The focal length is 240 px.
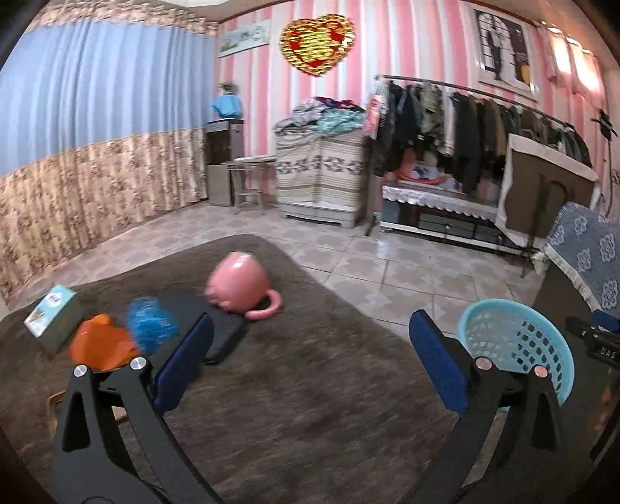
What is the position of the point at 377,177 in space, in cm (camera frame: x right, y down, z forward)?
(59.8, -61.8, 200.9)

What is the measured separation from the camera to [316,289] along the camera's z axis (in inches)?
14.56

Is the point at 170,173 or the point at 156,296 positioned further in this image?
the point at 170,173

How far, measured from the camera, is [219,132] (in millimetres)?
2361

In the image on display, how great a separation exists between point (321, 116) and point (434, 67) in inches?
49.02

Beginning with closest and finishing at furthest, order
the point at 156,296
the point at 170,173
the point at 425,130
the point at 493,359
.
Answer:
the point at 156,296 < the point at 493,359 < the point at 425,130 < the point at 170,173

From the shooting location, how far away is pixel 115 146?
5.124 ft

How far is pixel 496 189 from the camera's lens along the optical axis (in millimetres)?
1666

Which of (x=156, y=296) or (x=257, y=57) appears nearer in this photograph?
(x=156, y=296)

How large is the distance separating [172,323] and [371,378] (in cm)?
22.8

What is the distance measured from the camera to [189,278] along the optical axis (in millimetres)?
366

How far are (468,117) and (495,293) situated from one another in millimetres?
1246

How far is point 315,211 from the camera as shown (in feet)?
6.787

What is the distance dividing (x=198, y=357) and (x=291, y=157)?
2051 millimetres

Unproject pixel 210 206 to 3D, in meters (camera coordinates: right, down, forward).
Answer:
(-1.167, -0.475, 2.641)

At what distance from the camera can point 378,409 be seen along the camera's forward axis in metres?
0.185

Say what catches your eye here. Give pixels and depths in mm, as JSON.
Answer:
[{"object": "crumpled blue wrapper", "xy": [152, 323], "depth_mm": 217}, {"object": "brown-carpeted tabletop", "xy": [310, 407], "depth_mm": 193}]

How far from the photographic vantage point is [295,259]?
152.0 cm
